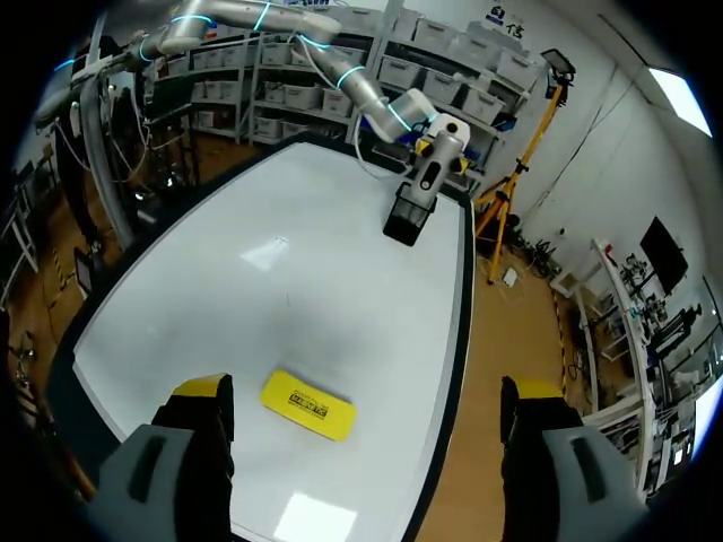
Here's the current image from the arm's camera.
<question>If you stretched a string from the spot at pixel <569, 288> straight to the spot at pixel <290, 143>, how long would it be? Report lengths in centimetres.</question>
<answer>290.2 centimetres.</answer>
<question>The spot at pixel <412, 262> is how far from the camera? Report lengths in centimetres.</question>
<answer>46.2 centimetres.</answer>
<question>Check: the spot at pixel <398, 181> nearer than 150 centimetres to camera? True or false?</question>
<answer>True.</answer>
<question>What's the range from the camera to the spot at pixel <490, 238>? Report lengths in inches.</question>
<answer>76.0 inches.</answer>
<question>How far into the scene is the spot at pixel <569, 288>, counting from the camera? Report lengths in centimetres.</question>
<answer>196.4 centimetres.</answer>
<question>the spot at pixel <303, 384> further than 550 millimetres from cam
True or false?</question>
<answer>False.</answer>
